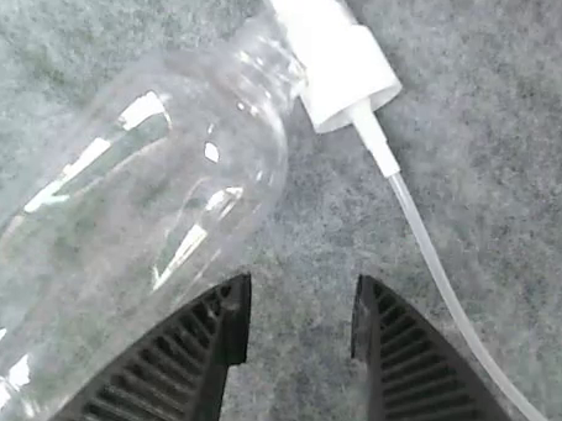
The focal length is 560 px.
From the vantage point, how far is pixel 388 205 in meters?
0.143

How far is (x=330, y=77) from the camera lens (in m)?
0.127

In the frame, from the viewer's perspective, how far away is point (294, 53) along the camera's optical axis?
13.6 cm

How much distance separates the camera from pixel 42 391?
0.439 feet

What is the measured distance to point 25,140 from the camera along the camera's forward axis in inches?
5.47

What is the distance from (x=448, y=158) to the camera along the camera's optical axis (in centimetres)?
14.5

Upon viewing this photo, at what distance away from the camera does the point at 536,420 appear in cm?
14.0

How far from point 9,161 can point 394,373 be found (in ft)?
0.338

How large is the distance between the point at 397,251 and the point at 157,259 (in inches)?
2.37

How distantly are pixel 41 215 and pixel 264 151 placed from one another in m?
0.056

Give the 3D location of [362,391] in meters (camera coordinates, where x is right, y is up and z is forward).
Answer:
(0.020, -0.045, 0.138)

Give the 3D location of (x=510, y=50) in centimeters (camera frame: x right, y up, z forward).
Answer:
(6.2, 4.3, 14.9)

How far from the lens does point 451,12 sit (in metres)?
0.148

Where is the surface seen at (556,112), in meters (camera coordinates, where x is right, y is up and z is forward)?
(0.074, 0.026, 0.148)

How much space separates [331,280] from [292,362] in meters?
0.022

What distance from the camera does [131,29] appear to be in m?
0.143

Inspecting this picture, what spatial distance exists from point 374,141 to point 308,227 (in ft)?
0.090

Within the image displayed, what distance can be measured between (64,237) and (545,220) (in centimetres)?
12.2
